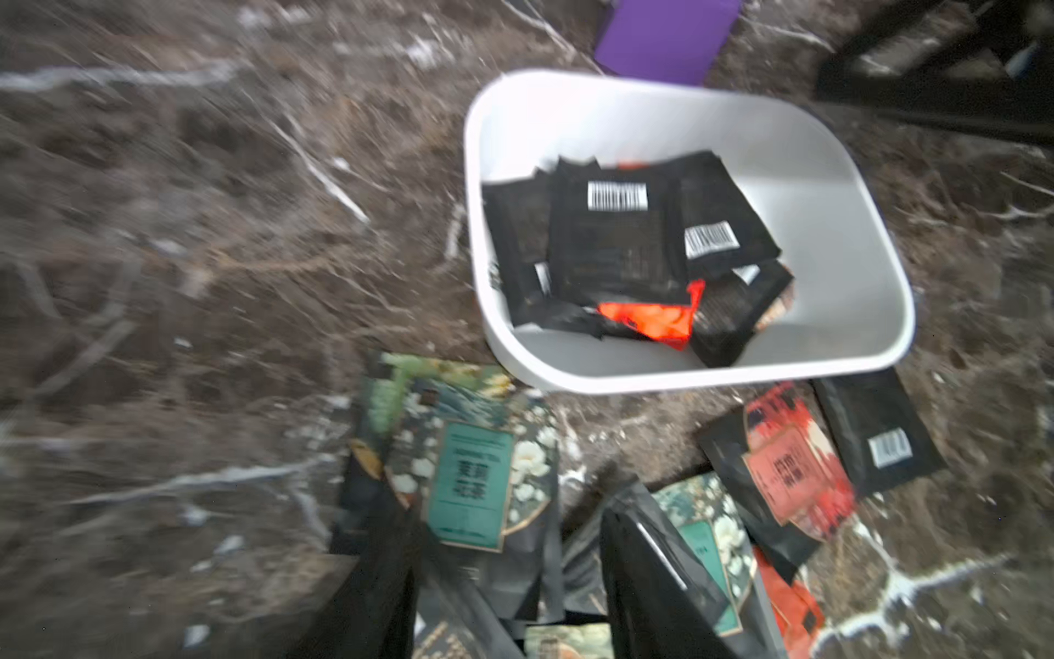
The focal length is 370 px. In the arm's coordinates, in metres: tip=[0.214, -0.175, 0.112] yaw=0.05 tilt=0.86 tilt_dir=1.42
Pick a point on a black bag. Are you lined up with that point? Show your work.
Black bag: at (880, 433)
Spot straight below the gripper: (478, 505)
Gap right in the picture: about 0.271 m
Gap up in the picture: about 0.033 m
Picture right, in the arm's axes = (cos(yaw), sin(yaw)) = (cos(0.05), sin(0.05)) = (0.999, 0.050)
Picture up, in the arm's axes = (-sin(yaw), cos(yaw)) = (-0.050, 0.999)
Move = gap right * picture right + gap up * picture up = 0.271 * (0.999, 0.050) + 0.033 * (-0.050, 0.999) = (0.269, 0.047) m
Goal = tip + move = (0.214, -0.175) + (0.269, 0.047) = (0.483, -0.128) m
Distance to move = sqrt(0.269^2 + 0.047^2) = 0.273 m
Lined up (within 0.02 m)? 0.273 >= 0.02, so no
